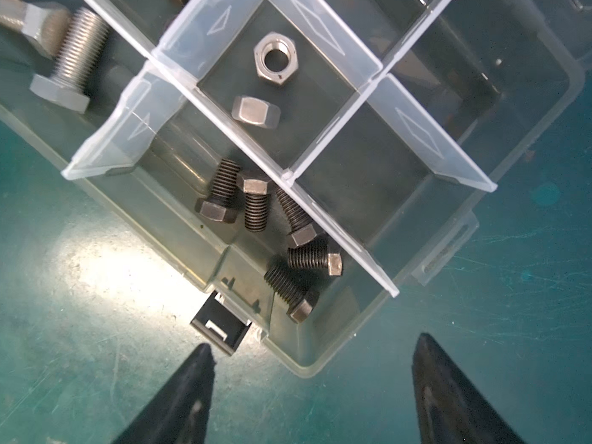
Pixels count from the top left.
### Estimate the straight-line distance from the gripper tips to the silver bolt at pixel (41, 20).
About 18.4 cm from the silver bolt at pixel (41, 20).

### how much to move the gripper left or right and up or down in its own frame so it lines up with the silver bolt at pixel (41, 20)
Aligning the claw with the silver bolt at pixel (41, 20) in gripper coordinates takes 12.3 cm left and 10.1 cm up.

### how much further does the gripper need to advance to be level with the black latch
Around 3.8 cm to go.

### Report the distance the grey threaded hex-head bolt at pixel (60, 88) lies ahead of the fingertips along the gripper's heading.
Roughly 9.1 cm.

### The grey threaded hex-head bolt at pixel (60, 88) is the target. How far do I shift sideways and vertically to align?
Slide 12.2 cm left and 7.3 cm up.

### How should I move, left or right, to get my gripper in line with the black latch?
From what I can see, left.

